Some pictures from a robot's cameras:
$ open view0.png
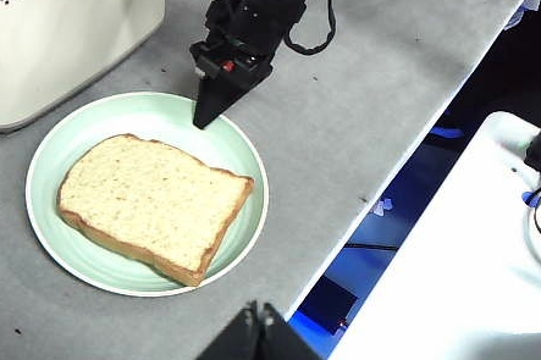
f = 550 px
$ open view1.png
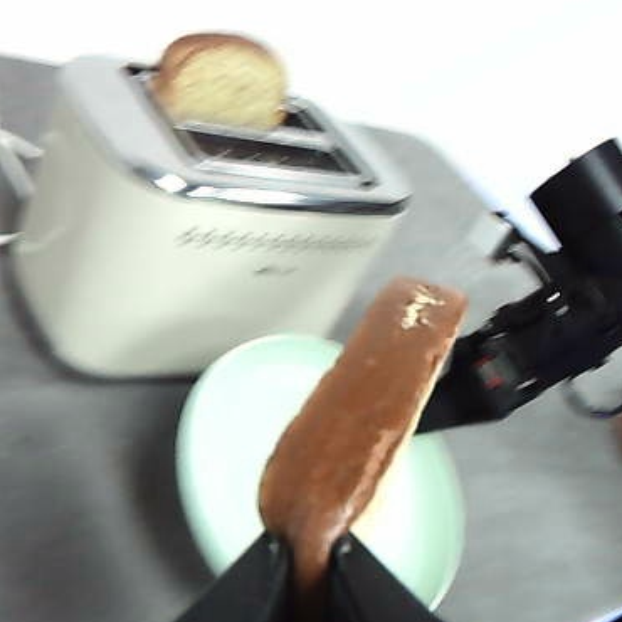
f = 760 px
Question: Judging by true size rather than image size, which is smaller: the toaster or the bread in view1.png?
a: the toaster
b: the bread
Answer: b

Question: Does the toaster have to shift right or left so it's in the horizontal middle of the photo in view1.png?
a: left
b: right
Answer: b

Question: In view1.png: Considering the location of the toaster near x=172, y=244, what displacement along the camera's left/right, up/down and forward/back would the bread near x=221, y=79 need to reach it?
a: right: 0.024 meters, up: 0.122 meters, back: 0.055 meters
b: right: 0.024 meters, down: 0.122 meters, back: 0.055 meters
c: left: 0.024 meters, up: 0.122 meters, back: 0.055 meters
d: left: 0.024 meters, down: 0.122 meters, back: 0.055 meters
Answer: d

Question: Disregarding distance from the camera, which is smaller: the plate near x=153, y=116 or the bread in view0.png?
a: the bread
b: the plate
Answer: a

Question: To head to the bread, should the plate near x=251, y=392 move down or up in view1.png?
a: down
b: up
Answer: b

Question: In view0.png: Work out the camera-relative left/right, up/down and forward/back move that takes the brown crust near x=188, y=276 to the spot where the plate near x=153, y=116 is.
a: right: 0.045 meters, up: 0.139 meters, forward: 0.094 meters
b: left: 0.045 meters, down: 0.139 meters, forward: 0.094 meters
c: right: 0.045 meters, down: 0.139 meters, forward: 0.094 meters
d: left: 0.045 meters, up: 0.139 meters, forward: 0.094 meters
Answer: d

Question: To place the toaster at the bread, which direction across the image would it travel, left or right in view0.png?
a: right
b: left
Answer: a

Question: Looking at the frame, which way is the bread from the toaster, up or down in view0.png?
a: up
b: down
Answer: b

